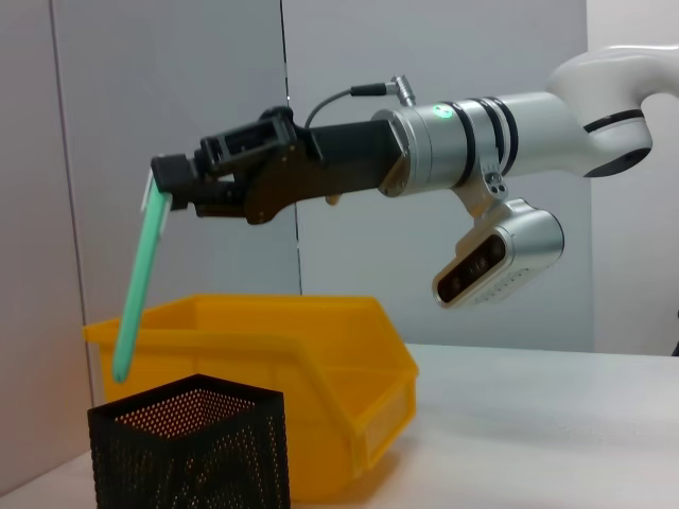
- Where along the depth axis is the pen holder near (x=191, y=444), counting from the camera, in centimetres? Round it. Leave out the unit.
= 29
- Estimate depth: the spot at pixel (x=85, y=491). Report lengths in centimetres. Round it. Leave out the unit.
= 49
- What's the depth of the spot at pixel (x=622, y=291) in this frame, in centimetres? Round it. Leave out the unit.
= 254
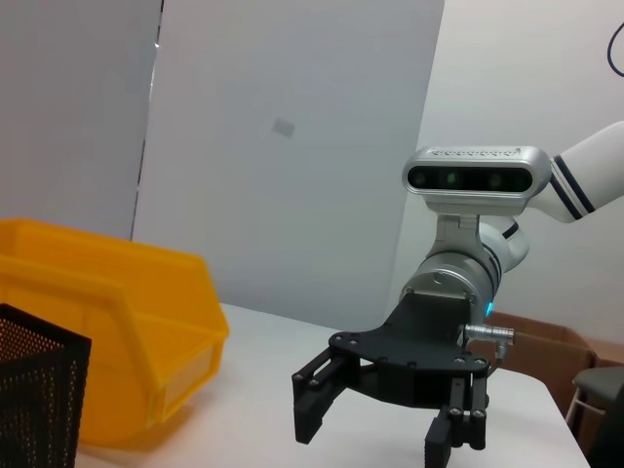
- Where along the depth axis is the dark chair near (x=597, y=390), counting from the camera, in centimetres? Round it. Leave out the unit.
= 204
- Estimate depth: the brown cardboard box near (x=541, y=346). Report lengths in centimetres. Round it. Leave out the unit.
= 246
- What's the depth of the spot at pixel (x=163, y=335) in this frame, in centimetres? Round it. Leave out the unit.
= 52
